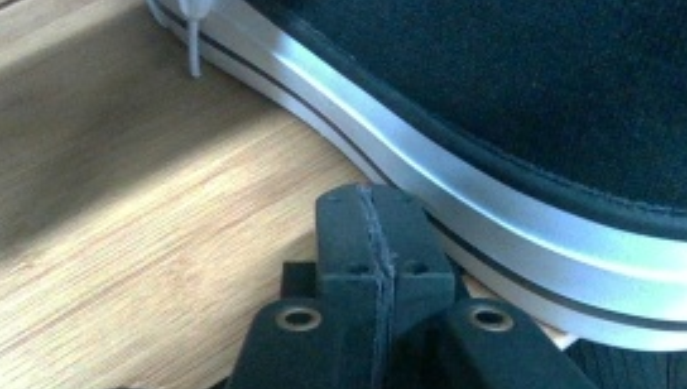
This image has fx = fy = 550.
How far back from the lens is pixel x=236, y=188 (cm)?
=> 13.5 cm.
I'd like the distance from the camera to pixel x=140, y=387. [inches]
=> 4.2 in.
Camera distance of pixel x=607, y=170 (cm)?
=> 9.5 cm.
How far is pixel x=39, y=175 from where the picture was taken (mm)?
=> 147 mm.
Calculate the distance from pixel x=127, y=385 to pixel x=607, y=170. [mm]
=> 99 mm.
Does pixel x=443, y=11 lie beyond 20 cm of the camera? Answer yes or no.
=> No.
